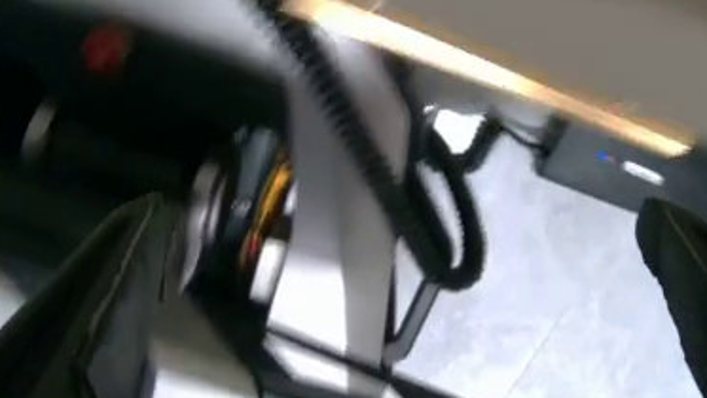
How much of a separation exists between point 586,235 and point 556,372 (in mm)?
235

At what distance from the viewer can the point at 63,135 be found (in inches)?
18.63

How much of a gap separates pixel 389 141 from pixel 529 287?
45.4cm

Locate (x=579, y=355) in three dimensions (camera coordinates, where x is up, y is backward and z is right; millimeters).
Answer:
(-224, -860, 321)

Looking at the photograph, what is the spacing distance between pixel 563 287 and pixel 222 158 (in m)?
0.517

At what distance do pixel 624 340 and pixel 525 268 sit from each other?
0.196 metres

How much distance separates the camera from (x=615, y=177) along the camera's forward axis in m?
0.642

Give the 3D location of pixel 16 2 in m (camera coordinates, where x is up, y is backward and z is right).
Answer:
(0.130, -0.417, -0.224)

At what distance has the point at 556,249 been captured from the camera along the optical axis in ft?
2.548

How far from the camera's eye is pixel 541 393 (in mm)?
902

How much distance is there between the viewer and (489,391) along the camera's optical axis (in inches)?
35.63

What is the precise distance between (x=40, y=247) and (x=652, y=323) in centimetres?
79.2

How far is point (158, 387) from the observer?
0.874 ft

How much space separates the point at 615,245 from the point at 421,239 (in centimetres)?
40.7

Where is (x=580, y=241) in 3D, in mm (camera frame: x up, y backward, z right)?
(-55, -771, 287)

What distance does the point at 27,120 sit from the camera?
0.469 meters

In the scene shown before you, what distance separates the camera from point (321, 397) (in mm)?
274

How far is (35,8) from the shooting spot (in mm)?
419
